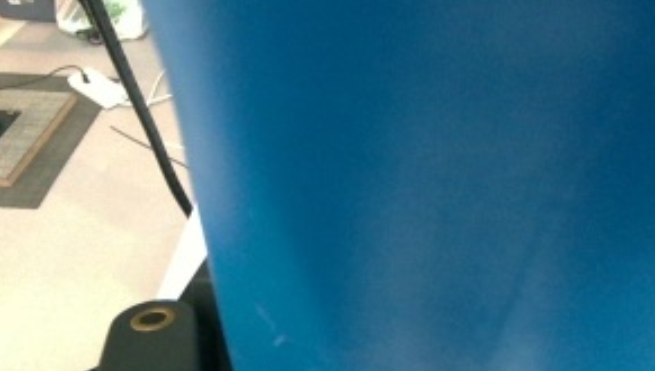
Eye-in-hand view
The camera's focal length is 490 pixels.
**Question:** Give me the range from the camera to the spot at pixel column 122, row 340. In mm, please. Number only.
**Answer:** 71

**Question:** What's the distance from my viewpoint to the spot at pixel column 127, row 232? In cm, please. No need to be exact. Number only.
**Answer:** 126

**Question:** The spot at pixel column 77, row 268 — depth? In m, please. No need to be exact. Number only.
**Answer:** 1.18

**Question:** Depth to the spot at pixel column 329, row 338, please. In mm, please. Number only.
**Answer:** 60

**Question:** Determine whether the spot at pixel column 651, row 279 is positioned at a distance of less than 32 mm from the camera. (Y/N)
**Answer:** N

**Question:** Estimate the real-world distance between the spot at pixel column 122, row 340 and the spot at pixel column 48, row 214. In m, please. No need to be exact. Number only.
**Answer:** 1.41

